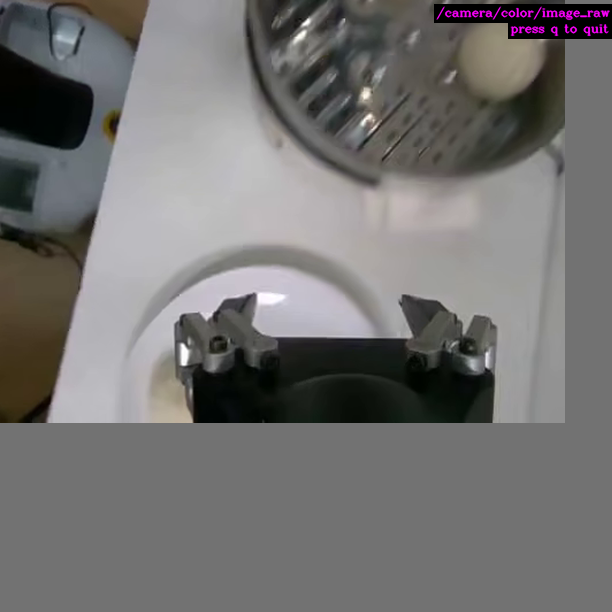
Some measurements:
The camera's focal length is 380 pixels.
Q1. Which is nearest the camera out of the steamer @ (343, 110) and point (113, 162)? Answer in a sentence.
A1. The nearer one is the steamer @ (343, 110).

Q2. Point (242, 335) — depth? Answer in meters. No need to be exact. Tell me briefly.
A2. Approximately 0.16 metres.

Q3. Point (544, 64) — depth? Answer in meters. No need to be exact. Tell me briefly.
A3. Roughly 0.32 metres.

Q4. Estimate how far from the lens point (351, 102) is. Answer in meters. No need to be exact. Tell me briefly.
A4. About 0.34 metres from the camera.

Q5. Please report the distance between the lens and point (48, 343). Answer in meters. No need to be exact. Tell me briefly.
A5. Maybe 1.15 metres.

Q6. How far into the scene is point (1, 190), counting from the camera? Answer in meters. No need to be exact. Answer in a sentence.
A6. That's 0.95 metres.

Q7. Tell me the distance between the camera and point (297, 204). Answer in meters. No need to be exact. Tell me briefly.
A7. Roughly 0.48 metres.

